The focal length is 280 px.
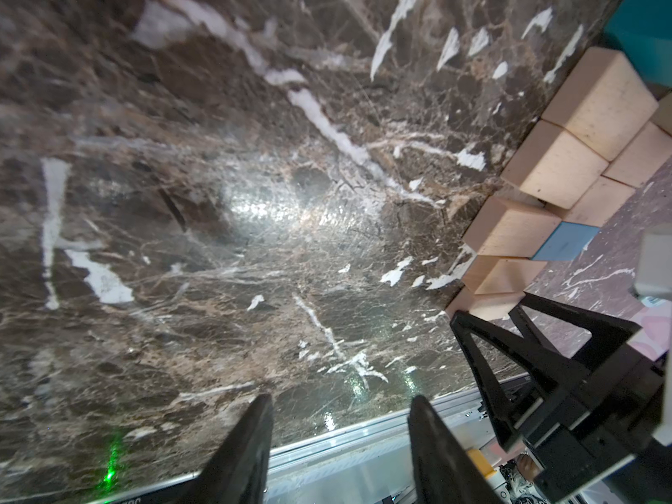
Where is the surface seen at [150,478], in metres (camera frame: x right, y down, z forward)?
(-0.134, 0.153, 0.206)

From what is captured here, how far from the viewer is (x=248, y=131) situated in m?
0.091

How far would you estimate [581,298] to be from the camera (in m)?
0.344

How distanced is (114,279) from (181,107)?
0.065m

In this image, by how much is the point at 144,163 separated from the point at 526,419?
203mm

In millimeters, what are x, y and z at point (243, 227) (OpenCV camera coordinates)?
(-36, -9, 111)

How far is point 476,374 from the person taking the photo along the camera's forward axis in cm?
18.2

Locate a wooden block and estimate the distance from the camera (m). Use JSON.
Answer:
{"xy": [557, 166], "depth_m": 0.138}

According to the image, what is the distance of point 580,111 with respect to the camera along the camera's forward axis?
0.400 ft

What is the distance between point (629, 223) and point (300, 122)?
0.328 m

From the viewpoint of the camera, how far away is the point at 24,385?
4.65 inches

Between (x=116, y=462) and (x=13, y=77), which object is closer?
(x=13, y=77)

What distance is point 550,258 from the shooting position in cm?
20.0

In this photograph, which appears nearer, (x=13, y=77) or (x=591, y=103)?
(x=13, y=77)

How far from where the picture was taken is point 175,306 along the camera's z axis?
122 mm

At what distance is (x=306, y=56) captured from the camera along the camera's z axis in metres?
0.084

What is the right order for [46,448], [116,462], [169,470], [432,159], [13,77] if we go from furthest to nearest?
[169,470]
[116,462]
[46,448]
[432,159]
[13,77]

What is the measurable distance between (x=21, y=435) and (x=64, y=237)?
0.373ft
